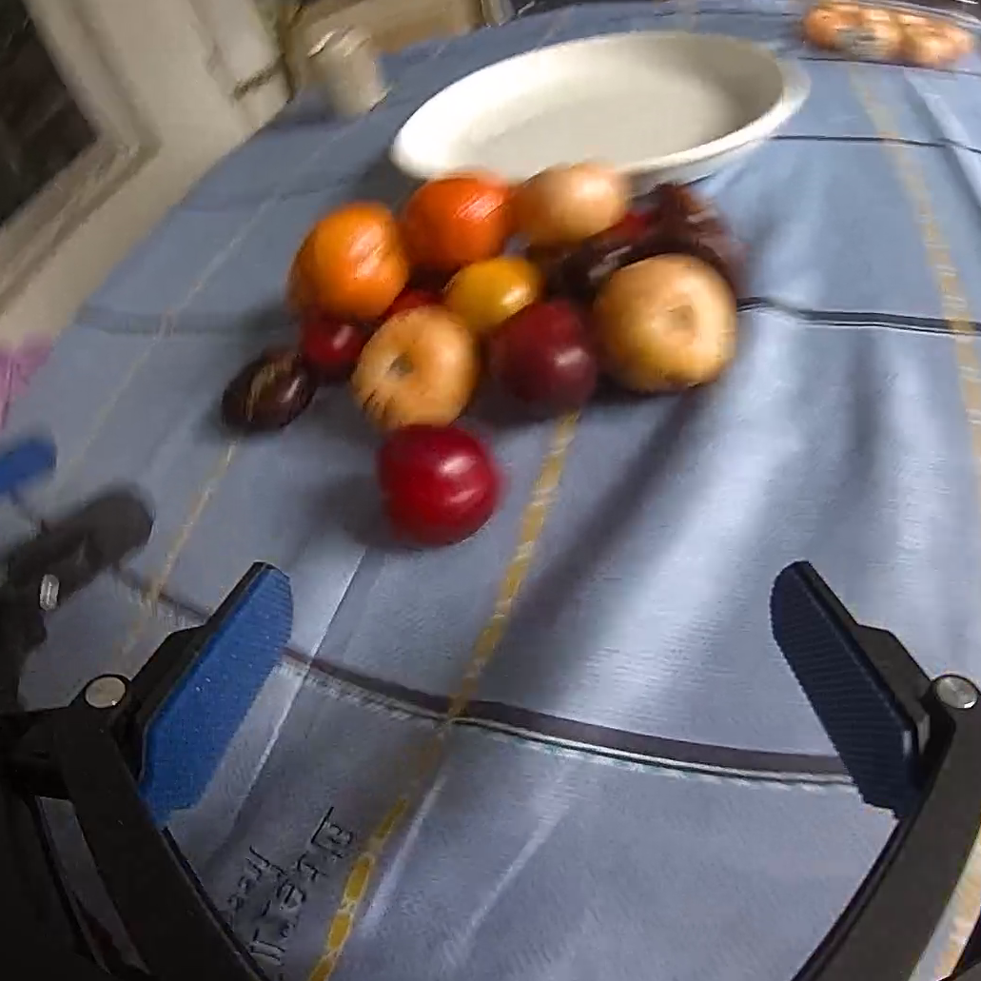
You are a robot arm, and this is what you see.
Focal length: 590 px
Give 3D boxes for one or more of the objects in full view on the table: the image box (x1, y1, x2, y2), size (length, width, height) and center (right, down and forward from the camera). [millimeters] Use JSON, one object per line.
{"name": "yellow apple", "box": [593, 254, 736, 392], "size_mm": [50, 36, 37], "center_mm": [64, -55, 199]}

